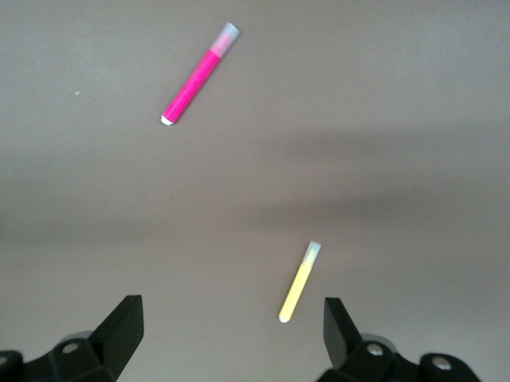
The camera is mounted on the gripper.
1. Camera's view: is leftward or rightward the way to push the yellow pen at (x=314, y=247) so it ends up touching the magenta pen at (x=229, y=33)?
leftward
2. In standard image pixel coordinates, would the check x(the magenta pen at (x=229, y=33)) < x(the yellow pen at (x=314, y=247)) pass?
yes
